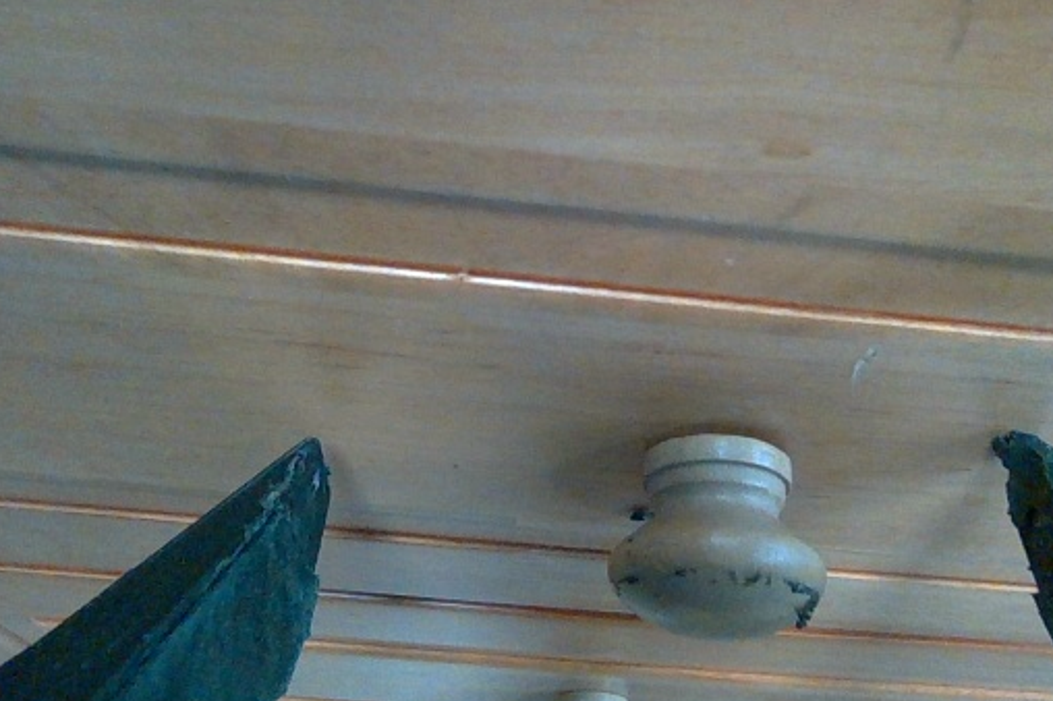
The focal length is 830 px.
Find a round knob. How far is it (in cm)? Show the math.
Position in the image: (718, 569)
Endpoints: (717, 434), (717, 637)
Span in the image = 637 - 434 = 203 px
Real span: about 2.3 cm
Distance from the camera = focal length * real span / span in the image = 830 * 2.3 / 203 = 9.4 cm
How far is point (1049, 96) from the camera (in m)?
0.060
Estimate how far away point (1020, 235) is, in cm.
7.1
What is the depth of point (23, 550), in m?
0.143
